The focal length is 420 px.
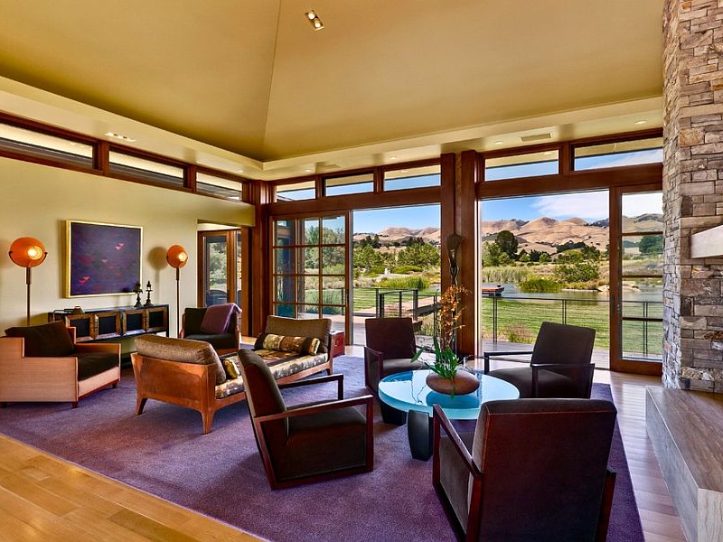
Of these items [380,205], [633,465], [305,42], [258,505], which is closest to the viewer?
[258,505]

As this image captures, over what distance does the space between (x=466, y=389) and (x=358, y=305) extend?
5.87 meters

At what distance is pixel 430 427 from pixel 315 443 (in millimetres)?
887

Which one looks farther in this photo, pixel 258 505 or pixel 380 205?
pixel 380 205

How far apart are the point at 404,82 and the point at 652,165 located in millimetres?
3180

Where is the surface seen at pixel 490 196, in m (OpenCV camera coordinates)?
(1.86, -1.08, 6.02)

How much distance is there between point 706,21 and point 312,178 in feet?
18.5

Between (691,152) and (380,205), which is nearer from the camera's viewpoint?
(691,152)

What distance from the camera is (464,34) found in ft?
14.6

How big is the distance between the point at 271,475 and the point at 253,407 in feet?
1.42

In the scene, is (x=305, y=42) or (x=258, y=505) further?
(x=305, y=42)

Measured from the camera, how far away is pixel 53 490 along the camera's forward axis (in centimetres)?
254

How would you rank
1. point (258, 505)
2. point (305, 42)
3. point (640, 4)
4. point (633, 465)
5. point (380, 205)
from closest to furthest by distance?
point (258, 505), point (633, 465), point (640, 4), point (305, 42), point (380, 205)

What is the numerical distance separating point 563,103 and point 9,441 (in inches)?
246

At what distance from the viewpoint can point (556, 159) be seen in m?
5.71

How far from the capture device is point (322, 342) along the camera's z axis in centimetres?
500

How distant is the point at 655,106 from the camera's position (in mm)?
4417

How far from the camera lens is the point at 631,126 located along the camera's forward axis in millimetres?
5043

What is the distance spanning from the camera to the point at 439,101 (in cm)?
533

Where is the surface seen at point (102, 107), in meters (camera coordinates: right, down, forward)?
(-3.02, -1.91, 4.86)

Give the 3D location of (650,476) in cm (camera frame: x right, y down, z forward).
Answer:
(189, 134, 273)

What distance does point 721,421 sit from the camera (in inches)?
105

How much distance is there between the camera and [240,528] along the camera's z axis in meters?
2.17
